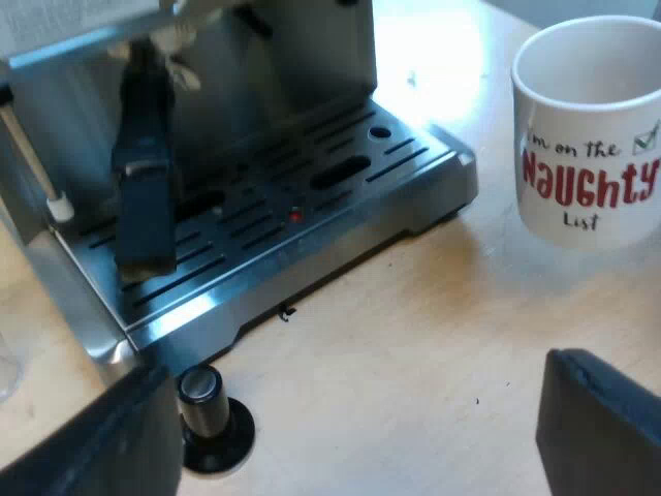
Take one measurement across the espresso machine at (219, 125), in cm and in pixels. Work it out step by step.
Actual size ≈ 31.2 cm
Endpoints: (23, 245), (373, 33)
Size in the image = √((373 - 23)² + (245 - 33)²) = 409 px
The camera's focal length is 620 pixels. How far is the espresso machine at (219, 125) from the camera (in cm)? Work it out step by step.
Distance from the camera = focal length · actual size / size in the image = 620 · 31.2 / 409 = 47.3 cm
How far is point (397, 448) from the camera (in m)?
0.382
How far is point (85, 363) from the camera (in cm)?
41.8
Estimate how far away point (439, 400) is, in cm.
40.5
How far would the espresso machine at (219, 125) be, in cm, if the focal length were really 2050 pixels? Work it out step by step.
Distance from the camera = focal length · actual size / size in the image = 2050 · 31.2 / 409 = 156.4 cm
